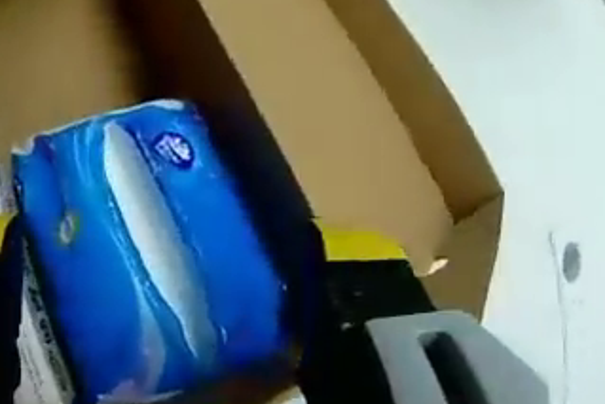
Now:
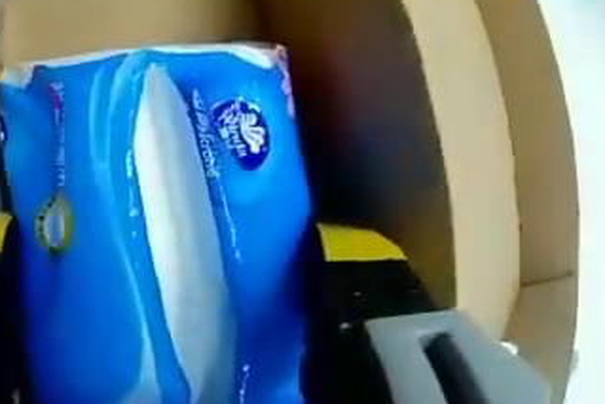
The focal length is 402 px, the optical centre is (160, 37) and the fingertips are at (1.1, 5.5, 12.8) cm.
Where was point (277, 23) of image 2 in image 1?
[181, 81]
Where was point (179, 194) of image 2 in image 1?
[142, 191]
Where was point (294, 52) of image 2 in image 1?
[197, 97]
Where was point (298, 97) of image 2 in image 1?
[207, 120]
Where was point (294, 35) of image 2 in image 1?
[193, 86]
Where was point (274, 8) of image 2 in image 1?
[175, 71]
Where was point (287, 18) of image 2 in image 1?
[185, 76]
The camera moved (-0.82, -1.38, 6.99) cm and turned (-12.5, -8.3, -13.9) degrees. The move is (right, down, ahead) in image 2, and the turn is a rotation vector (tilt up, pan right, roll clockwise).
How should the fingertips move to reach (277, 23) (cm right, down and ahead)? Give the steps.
Same point in image 1: (181, 81)
Lens distortion: too large to triangulate
Depth ≈ 16.4 cm
Right of the camera = (x − centre x) × depth ÷ focal length = (277 − 160) × 16.4 ÷ 402 = 4.8 cm
Down from the camera = (y − centre y) × depth ÷ focal length = (23 − 37) × 16.4 ÷ 402 = -0.6 cm
Offset = (right, down, depth) − fingertips = (4.8, -0.6, 16.4) − (1.1, 5.5, 12.8) = (3.7, -6.1, 3.6) cm
Is that point where the fingertips would close? no
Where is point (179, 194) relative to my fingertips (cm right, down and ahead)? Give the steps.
Same point in image 1: (142, 191)
Lens distortion: small
Without the rotation = (142, 191) rotated by (12.5, 8.3, 13.9) degrees = (175, 96)
Shift in y = 96 − 194 = -98 px
Pixels from centre = 96 − 37 = 59 px
Depth = (focal length × move down − pixels from centre × move ahead) ÷ shift = (402 × (-1.38) − 59 × 6.99) ÷ (-98) = (-554.76 − 412.41) ÷ (-98) = -967.17 ÷ (-98) = 9.9 cm
Right of the camera ≈ 0.5 cm
Down from the camera ≈ 4.1 cm
Offset = (right, down, depth) − fingertips = (0.5, 4.1, 9.9) − (1.1, 5.5, 12.8) = (-0.6, -1.4, -2.9) cm
Is that point where the fingertips would close? maybe
